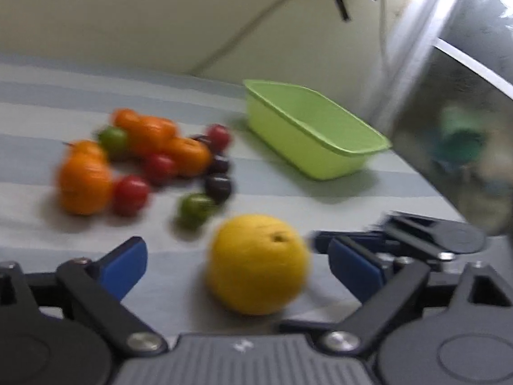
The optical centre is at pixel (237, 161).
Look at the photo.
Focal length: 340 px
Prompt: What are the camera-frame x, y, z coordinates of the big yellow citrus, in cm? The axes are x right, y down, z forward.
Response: (0.8, 5.5, 18.1)

